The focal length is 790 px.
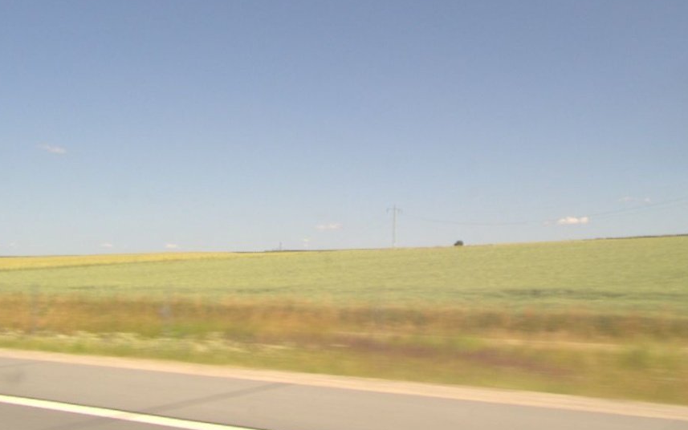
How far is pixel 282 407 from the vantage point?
8.44 meters

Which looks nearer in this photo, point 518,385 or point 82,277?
point 518,385

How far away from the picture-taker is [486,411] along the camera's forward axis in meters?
8.05

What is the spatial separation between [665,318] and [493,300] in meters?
8.47

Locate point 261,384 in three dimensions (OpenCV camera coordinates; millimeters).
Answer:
(-1051, 2096, 10128)

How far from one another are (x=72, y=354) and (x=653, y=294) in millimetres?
24183

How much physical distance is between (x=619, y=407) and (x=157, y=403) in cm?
500

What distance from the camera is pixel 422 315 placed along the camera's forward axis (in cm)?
2767

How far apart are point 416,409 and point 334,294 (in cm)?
2882

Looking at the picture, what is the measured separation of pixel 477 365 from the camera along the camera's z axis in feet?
39.7

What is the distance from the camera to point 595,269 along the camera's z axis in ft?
160

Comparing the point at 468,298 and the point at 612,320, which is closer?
the point at 612,320

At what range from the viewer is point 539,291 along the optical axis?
116 ft

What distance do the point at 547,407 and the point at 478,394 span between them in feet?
3.46

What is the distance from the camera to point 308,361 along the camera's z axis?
14022mm

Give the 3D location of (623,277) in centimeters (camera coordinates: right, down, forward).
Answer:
(1514, 323, 4151)

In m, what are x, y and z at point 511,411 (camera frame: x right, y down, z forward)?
(1.74, 1.95, 7.97)

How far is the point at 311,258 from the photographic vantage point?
79.7 meters

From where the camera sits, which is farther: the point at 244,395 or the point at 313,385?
the point at 313,385

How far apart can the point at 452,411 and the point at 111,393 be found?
4.21m

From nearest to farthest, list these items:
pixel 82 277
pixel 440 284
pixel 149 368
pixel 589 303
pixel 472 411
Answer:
pixel 472 411
pixel 149 368
pixel 589 303
pixel 440 284
pixel 82 277

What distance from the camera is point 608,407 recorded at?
26.4 feet

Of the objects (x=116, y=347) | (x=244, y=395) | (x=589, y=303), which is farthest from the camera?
(x=589, y=303)
